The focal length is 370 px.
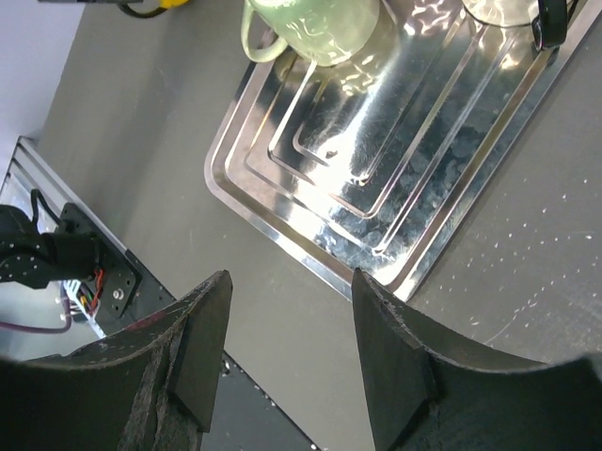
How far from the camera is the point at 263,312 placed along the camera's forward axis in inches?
14.57

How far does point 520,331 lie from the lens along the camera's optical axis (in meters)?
0.26

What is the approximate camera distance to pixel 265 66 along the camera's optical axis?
0.38m

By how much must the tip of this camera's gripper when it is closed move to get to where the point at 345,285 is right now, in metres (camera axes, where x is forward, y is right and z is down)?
(0.169, 0.042, 0.029)

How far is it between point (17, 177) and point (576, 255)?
0.79 meters

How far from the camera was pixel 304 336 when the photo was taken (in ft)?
1.14

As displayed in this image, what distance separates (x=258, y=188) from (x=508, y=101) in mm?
232

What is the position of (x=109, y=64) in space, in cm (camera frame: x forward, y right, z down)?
(52.1, -27.3, -23.5)

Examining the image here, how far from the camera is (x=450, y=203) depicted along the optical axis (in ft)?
0.93

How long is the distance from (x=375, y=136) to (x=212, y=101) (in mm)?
204

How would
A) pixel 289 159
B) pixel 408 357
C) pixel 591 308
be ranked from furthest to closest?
pixel 289 159 → pixel 591 308 → pixel 408 357

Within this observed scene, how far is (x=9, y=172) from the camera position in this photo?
64.9 centimetres

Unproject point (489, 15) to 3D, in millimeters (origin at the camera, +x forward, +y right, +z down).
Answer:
(275, 143, -161)

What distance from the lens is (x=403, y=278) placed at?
297 millimetres

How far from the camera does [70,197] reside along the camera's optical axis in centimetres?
55.4

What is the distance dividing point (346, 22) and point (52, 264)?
414mm

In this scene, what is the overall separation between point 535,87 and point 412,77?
9.2 cm

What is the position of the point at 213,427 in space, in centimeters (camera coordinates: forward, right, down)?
(38.9, -9.3, 21.2)

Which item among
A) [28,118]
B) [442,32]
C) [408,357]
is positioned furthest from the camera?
[28,118]

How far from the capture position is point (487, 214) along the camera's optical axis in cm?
27.5

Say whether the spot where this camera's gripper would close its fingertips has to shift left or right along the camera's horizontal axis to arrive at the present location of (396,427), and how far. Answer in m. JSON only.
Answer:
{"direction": "right", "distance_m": 0.026}

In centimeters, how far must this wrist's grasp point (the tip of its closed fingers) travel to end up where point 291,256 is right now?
20.8

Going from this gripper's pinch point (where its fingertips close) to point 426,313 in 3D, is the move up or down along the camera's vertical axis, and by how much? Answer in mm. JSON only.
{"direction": "down", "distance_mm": 47}

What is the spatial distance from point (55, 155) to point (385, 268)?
562mm

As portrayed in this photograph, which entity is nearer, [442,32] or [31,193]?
[442,32]

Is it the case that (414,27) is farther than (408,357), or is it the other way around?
(414,27)

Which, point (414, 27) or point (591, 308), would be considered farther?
point (414, 27)
